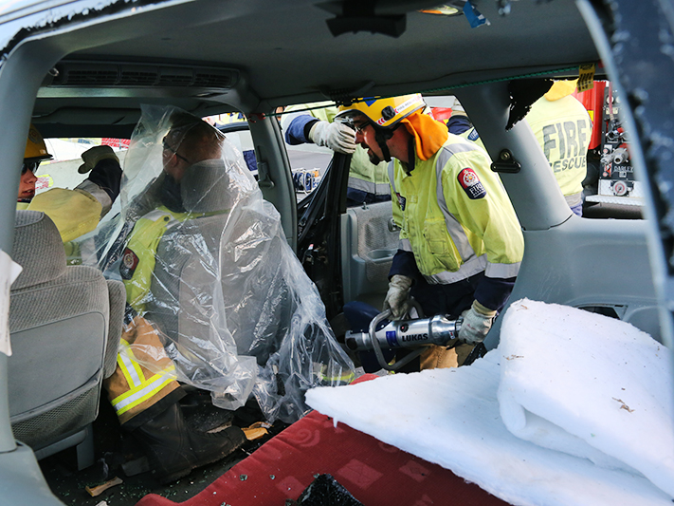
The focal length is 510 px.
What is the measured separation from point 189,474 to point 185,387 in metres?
0.36

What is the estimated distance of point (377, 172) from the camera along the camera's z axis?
13.4 feet

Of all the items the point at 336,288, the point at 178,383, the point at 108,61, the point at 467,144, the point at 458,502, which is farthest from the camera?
the point at 336,288

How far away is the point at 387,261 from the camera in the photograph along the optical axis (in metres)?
3.64

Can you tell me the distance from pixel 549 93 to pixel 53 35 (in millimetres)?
3129

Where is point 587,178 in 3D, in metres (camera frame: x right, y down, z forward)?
(2.76, -0.82, 5.60)

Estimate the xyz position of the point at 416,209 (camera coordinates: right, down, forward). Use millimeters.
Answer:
(433, -237, 2774)

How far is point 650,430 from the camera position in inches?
31.2

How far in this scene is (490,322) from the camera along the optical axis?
238 cm

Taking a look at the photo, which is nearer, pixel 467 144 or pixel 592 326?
pixel 592 326

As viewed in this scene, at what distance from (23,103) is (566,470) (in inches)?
42.8

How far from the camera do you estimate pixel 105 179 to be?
2.89 m

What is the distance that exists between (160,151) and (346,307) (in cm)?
138

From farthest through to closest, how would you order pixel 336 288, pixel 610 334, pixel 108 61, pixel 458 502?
pixel 336 288 > pixel 108 61 > pixel 610 334 > pixel 458 502

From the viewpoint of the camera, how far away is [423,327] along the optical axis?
7.93 feet

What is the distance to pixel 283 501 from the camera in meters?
1.02

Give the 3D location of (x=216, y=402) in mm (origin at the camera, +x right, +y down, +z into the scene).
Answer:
(-533, 660, 2268)

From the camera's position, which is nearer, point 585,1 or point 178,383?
point 585,1

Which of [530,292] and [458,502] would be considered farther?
[530,292]

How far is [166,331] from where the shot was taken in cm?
223

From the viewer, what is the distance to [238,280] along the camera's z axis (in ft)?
8.16

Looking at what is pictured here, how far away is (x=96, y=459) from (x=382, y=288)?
6.92ft

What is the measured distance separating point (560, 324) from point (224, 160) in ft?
6.01
